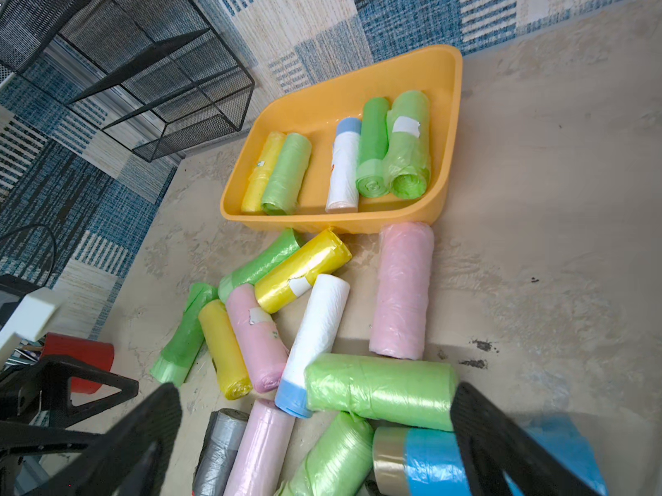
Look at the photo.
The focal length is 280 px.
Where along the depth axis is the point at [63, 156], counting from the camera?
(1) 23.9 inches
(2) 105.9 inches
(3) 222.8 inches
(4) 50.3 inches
(1) 23.9 inches
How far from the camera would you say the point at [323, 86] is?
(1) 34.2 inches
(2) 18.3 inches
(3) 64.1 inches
(2) 18.3 inches
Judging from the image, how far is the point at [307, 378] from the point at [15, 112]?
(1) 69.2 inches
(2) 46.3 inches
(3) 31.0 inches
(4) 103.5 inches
(3) 31.0 inches
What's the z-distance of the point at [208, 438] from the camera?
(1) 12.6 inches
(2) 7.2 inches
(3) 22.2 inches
(1) 12.6 inches
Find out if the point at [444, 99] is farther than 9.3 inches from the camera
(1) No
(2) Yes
(2) Yes
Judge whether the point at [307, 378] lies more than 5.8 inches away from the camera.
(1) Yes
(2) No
(1) Yes
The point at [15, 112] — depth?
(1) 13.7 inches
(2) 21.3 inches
(2) 21.3 inches
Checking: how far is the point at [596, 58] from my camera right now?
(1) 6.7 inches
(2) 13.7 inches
(2) 13.7 inches
